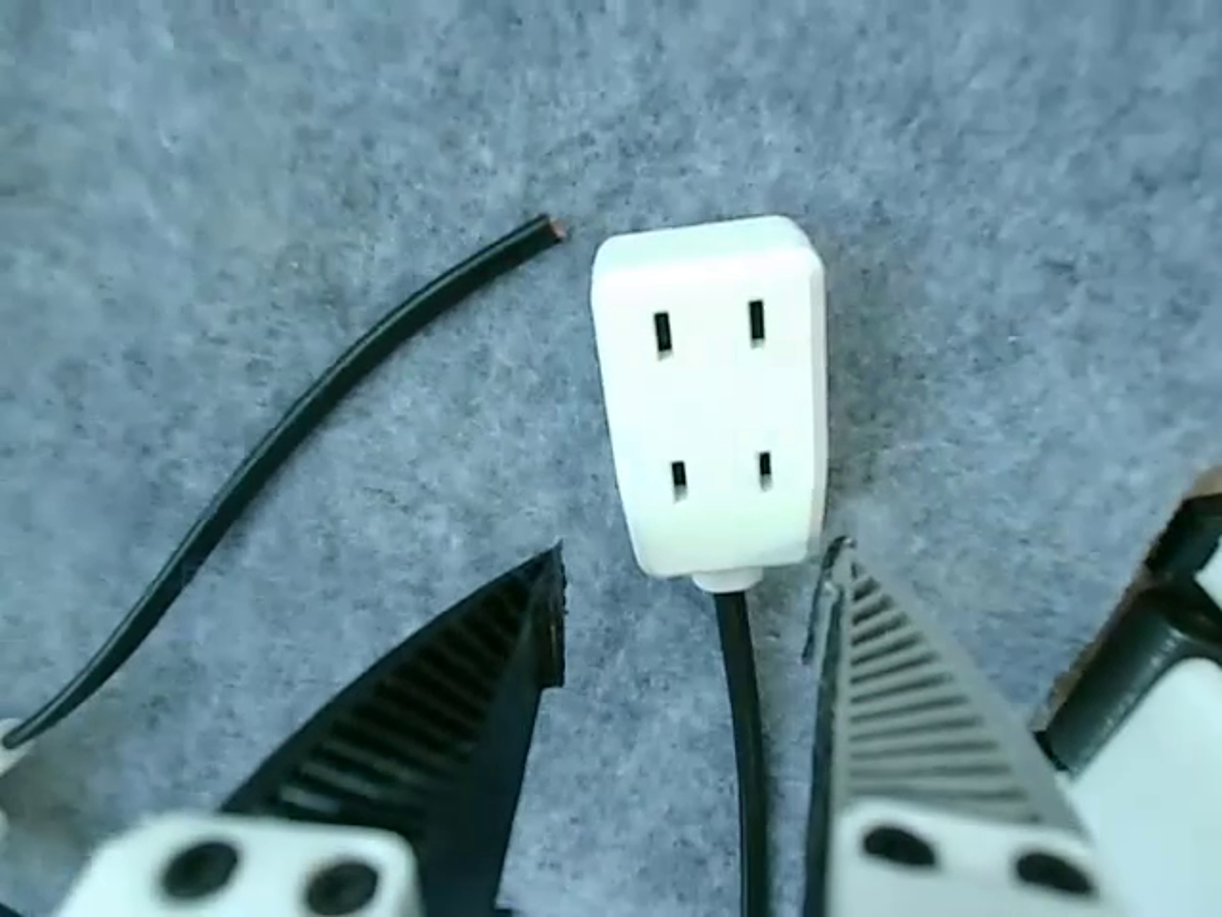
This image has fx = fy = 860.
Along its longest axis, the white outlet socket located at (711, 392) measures 54 mm.
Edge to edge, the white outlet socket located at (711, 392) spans 29 mm.
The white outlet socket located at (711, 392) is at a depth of 112 mm.
